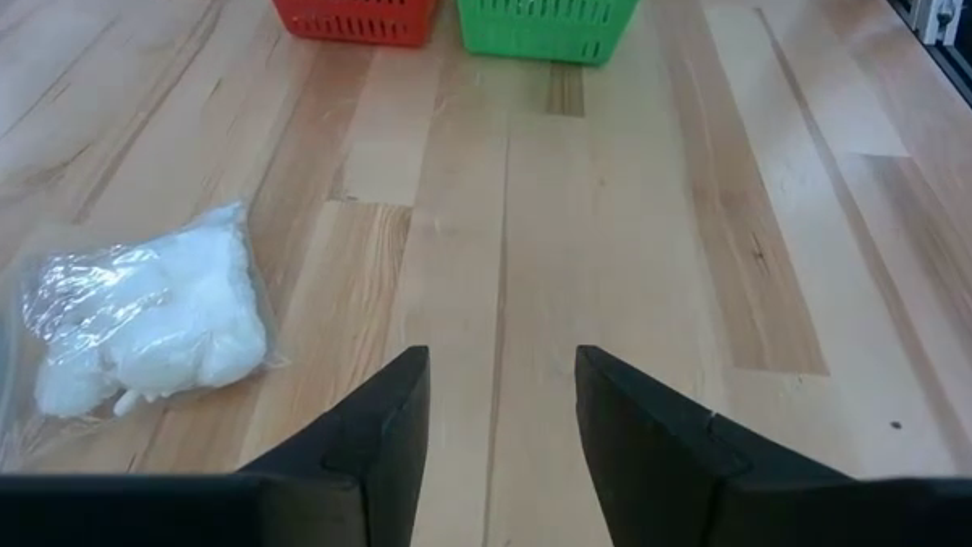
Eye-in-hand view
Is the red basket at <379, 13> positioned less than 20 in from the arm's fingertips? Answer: yes
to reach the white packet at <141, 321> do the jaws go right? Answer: no
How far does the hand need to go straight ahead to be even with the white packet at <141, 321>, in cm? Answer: 7.4 cm
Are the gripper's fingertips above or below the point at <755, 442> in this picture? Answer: above
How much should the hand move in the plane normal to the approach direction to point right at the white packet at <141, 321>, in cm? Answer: left by 12.6 cm; down by 2.3 cm
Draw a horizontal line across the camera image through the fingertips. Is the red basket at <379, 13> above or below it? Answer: above
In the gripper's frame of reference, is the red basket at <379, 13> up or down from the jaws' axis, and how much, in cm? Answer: up by 9.8 cm
